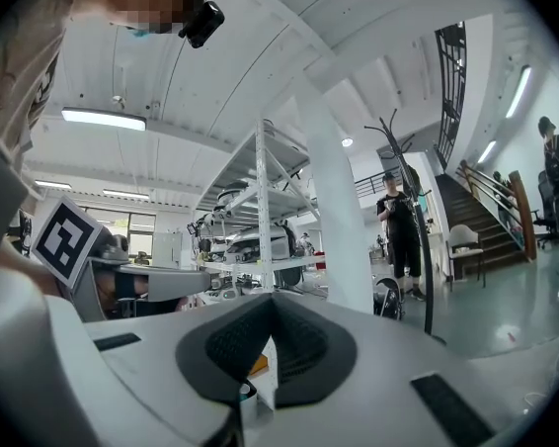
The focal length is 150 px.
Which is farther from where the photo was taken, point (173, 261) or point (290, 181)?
point (173, 261)

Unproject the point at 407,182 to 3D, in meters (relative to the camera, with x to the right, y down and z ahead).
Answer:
(0.841, -0.258, 0.789)

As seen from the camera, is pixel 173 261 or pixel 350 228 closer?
pixel 350 228

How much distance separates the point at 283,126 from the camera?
5.153 feet

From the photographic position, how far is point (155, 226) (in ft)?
12.076

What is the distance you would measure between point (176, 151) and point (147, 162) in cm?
72.1

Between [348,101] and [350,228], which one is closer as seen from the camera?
[350,228]

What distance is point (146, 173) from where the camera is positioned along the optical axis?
2320mm

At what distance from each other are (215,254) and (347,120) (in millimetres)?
5776

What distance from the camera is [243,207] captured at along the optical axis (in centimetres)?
99.1

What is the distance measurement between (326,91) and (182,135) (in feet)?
5.903

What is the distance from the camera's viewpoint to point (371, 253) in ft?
19.992

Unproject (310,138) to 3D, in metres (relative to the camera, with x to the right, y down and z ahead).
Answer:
(0.239, -0.633, 1.014)

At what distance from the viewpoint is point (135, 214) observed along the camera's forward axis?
3451 millimetres

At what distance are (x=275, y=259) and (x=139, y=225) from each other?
193.50 inches

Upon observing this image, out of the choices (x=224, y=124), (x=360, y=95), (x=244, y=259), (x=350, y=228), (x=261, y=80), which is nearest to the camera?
(x=350, y=228)

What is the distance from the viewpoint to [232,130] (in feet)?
5.837

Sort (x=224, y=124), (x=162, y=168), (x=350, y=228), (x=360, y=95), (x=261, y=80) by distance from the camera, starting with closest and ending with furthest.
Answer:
(x=350, y=228), (x=261, y=80), (x=224, y=124), (x=162, y=168), (x=360, y=95)

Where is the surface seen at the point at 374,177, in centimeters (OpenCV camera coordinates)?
(371.7, -174.8, 510.3)

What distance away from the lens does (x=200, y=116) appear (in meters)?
1.456

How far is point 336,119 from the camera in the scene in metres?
4.281

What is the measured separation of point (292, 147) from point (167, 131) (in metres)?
1.695

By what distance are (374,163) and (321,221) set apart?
20.077 feet
